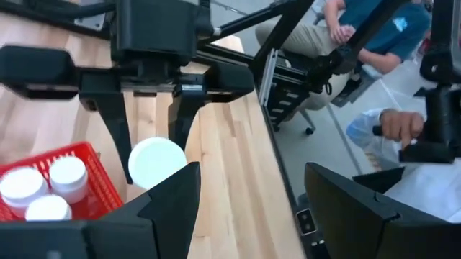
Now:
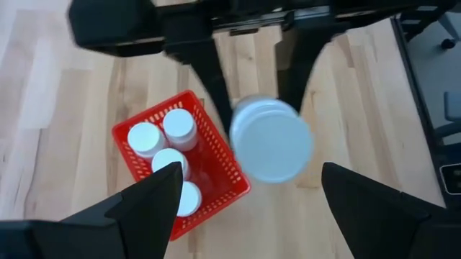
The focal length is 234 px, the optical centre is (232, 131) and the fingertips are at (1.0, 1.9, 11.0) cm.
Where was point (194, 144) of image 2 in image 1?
[83, 195]
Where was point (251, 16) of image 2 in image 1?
[151, 83]
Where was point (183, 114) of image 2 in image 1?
[74, 162]
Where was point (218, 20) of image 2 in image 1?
[126, 82]
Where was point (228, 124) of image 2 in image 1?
[127, 158]
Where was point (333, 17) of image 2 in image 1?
[205, 92]
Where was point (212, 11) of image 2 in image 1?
[121, 75]
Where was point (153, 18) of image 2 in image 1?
[72, 73]
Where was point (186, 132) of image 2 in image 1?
[76, 179]
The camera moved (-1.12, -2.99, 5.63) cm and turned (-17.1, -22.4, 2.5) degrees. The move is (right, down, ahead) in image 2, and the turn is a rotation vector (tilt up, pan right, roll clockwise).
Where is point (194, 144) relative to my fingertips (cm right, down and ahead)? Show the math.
In image 1: (83, 195)
Lens distortion: small
Without the rotation = (83, 195) rotated by (17.1, 22.4, -2.5) degrees = (194, 123)
Shift in y = 123 - 144 = -21 px
Pixels from centre = 123 - 131 = -8 px
Depth = (focal length * move down - pixels from centre * move ahead) / shift = (234 * (-2.99) - (-8) * 5.63) / (-21) = (-699.66 - (-45.04)) / (-21) = -654.62 / (-21) = 31.2 cm
Right of the camera = (x - centre x) * depth / focal length = (194 - 232) * 31.2 / 234 = -5.1 cm
Down from the camera = (y - centre y) * depth / focal length = (144 - 131) * 31.2 / 234 = 1.7 cm
From the fingertips = (right, down, depth) - fingertips = (-5.1, 1.7, 31.2) - (1.0, 1.9, 11.0) = (-6.1, -0.2, 20.2) cm
Is that point where the fingertips would close? no
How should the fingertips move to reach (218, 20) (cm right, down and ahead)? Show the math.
In image 1: (126, 82)
Lens distortion: small
Without the rotation = (126, 82) rotated by (17.1, 22.4, -2.5) degrees = (215, 13)
Shift in y = 13 - 20 = -7 px, too small to triangulate
Depth by eye: about 13.5 cm
Right of the camera = (x - centre x) * depth / focal length = (218 - 232) * 13.5 / 234 = -0.8 cm
Down from the camera = (y - centre y) * depth / focal length = (20 - 131) * 13.5 / 234 = -6.4 cm
From the fingertips = (right, down, depth) - fingertips = (-0.8, -6.4, 13.5) - (1.0, 1.9, 11.0) = (-1.8, -8.3, 2.5) cm
Is that point where the fingertips would close? no
